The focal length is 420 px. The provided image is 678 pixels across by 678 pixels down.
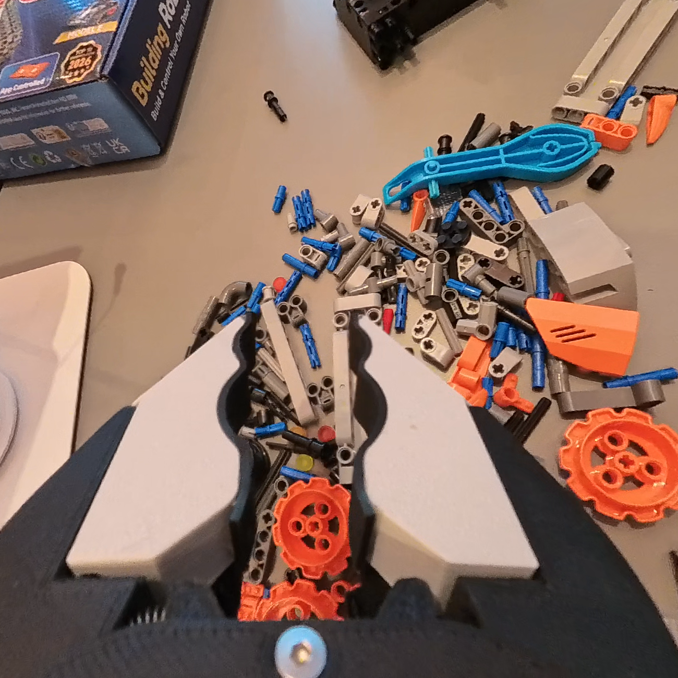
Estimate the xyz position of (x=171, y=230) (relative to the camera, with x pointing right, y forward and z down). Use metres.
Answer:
(-0.113, 0.271, -0.070)

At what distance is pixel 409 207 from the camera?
230 mm

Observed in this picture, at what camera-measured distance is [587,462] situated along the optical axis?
0.165 metres

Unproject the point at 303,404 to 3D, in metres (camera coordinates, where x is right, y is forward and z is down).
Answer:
(-0.019, 0.198, 0.032)

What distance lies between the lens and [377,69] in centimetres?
27.4

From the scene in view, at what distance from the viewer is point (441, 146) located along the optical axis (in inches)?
9.23

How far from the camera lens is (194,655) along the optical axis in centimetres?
4.5

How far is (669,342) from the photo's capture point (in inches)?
7.13

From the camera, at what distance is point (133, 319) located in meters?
0.253

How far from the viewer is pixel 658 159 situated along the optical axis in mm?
210

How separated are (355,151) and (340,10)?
107mm

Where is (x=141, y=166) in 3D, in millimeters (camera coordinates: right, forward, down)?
(-146, 300, -124)

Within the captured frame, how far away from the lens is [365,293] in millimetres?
207
